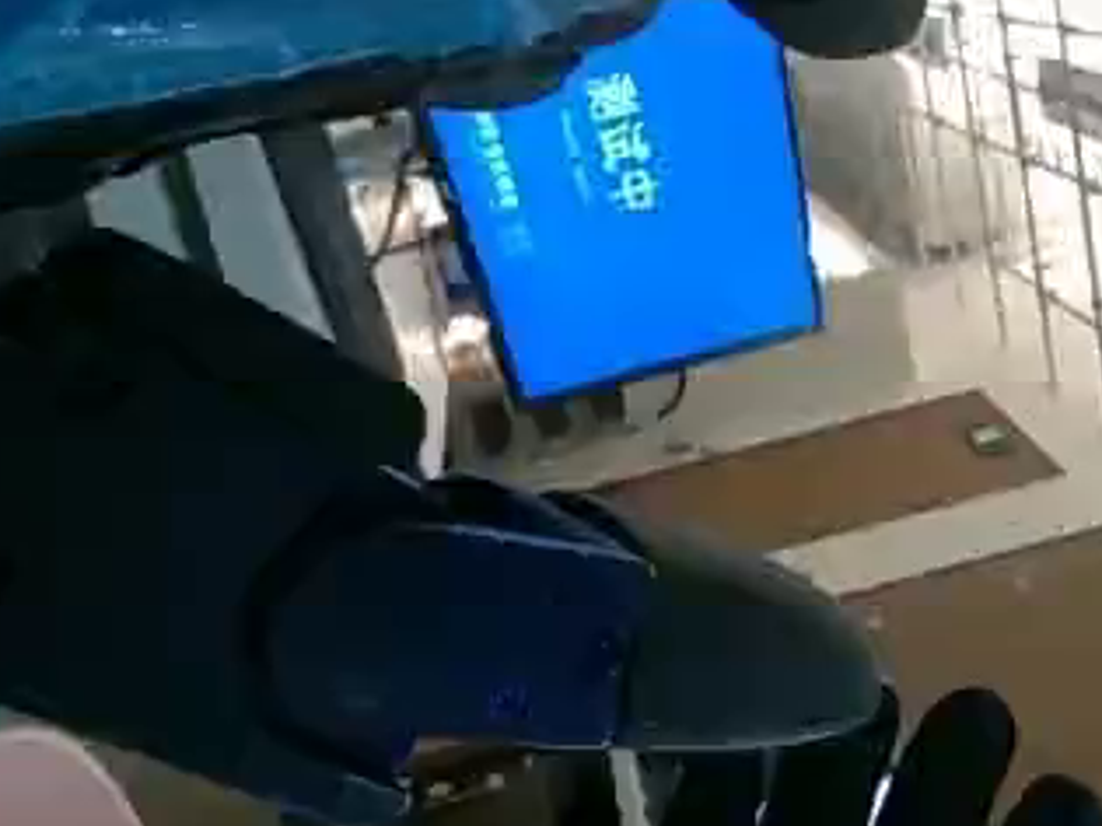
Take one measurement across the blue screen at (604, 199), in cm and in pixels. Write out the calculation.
Real span ≈ 34.0 cm
Edges: (457, 240), (794, 147)
Span in the image = √((794 - 457)² + (240 - 147)²) = 350 px
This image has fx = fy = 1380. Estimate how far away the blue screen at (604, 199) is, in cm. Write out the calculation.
Distance from the camera = focal length · real span / span in the image = 1380 · 34.0 / 350 = 134.1 cm
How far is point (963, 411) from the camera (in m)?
4.848
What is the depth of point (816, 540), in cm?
417.9
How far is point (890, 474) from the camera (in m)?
4.499
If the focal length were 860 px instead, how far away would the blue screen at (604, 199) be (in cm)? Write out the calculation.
Distance from the camera = focal length · real span / span in the image = 860 · 34.0 / 350 = 83.5 cm
